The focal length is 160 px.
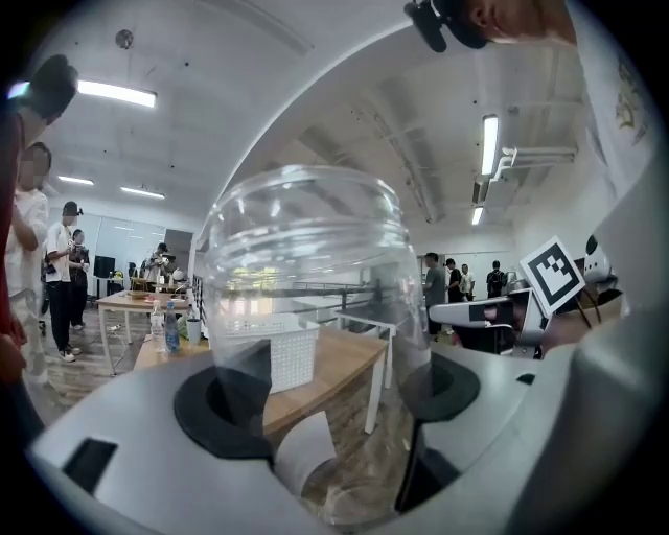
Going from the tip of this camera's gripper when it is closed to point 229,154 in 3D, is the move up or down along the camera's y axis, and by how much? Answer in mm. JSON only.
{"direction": "up", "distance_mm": 2362}

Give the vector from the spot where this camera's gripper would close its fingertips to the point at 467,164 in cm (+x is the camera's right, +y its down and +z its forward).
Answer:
(255.7, -199.1, 207.4)

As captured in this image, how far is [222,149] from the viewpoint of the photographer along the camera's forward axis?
93.19 inches

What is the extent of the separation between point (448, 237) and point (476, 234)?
0.935 meters

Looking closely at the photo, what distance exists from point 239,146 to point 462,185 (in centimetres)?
489.7

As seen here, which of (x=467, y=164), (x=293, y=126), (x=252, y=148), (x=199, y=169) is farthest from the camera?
(x=199, y=169)

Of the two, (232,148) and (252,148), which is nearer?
(252,148)

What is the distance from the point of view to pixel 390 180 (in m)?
3.441

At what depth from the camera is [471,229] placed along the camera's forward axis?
422.4 cm

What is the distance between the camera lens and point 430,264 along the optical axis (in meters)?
2.322

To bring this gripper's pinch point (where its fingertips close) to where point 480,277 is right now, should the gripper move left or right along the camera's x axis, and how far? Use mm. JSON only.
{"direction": "right", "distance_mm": 4696}

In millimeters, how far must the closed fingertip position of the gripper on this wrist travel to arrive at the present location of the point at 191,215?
5824

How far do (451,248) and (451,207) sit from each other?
1.419 metres

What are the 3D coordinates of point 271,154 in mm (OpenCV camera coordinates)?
(-527, -930, 1109)

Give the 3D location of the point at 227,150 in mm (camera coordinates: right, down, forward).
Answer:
(-2167, -2319, 2419)

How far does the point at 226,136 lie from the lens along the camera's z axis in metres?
2.069

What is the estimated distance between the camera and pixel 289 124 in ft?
2.741

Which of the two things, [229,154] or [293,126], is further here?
[229,154]

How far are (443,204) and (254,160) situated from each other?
4842 millimetres

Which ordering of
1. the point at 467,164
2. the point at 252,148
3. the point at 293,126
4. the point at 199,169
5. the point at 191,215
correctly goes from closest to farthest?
the point at 293,126, the point at 252,148, the point at 467,164, the point at 199,169, the point at 191,215

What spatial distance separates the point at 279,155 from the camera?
2798 mm

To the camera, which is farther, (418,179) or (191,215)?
(191,215)

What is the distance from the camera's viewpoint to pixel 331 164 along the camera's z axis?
9.252 feet

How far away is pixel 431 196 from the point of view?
3639 millimetres

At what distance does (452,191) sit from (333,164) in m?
3.013

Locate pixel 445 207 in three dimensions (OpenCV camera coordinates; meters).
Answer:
(3.393, -1.760, 4.071)

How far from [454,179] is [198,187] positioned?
6488 mm
